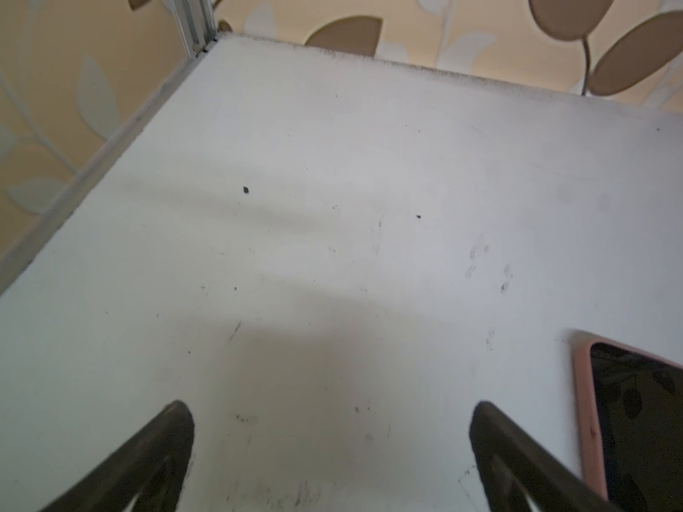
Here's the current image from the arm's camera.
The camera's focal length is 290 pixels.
Q: How far is the point at 96,264 away from the point at 220,228?
A. 12 cm
B. 8 cm
A: B.
Q: How far is the point at 28,427 from where the picture was taken?
A. 14 cm
B. 25 cm
C. 7 cm
D. 47 cm
A: A.
Q: Along the camera's viewing axis, how much farther is the point at 82,144 than the point at 437,271?
A. 13 cm
B. 7 cm
A: B.
Q: Hey, which is nearer the camera, the point at 220,228 or the point at 657,161?
A. the point at 220,228
B. the point at 657,161
A: A.
Q: Along the viewing direction, how far away is the point at 172,370?
A. 5 cm
B. 9 cm
C. 16 cm
D. 3 cm
A: C.
Q: Find the distance between the point at 437,271 and the point at 657,161.
A. 59 cm
B. 28 cm
A: B.
Q: Roughly how far is the point at 28,427 from the point at 82,144 in the actual scene?
A. 13 cm
B. 25 cm
A: B.
